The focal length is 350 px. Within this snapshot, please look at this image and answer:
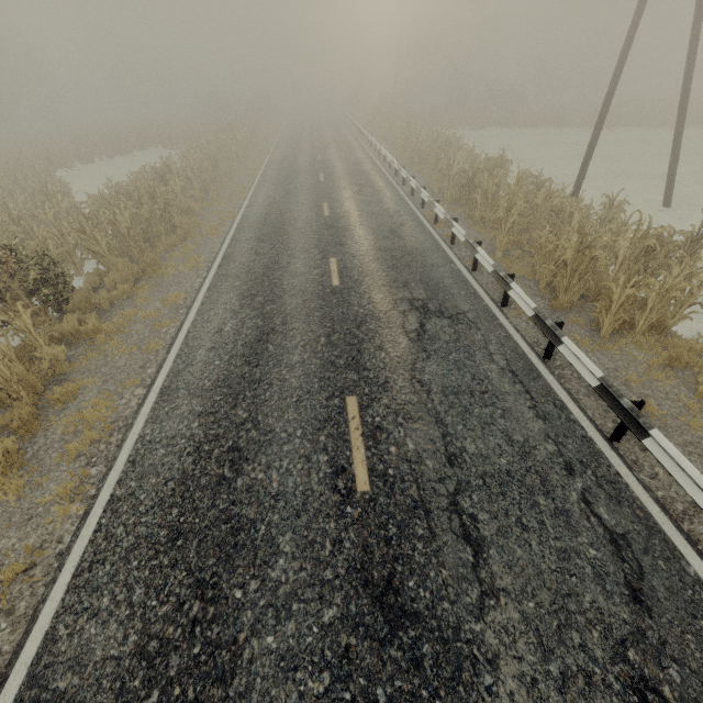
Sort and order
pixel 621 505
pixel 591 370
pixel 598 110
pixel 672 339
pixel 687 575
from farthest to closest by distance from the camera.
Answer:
pixel 598 110, pixel 672 339, pixel 591 370, pixel 621 505, pixel 687 575

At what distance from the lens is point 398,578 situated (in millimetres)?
3873

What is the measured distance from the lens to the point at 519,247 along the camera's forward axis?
11359mm

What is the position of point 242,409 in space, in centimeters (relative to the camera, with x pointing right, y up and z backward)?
(-187, -99, -600)

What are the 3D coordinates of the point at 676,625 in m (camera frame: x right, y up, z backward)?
(3.24, -2.74, -3.51)

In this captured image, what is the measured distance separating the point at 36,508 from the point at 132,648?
283 cm

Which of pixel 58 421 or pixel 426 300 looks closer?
pixel 58 421

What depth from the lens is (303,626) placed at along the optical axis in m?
3.58

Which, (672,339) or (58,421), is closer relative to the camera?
(58,421)

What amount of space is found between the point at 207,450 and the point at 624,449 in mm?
6326

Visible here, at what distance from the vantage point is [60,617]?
12.6ft

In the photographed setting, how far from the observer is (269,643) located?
11.5 ft

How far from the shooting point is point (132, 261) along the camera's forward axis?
469 inches

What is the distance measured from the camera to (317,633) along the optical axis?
11.6ft

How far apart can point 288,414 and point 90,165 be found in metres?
34.6

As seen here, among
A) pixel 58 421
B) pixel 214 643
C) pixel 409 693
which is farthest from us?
pixel 58 421

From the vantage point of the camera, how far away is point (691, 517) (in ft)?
14.7

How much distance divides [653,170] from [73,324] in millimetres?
29387

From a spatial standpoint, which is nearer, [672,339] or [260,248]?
[672,339]

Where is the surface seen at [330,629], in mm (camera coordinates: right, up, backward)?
(-216, -2808, -3545)

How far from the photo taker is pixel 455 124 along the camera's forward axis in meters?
34.0
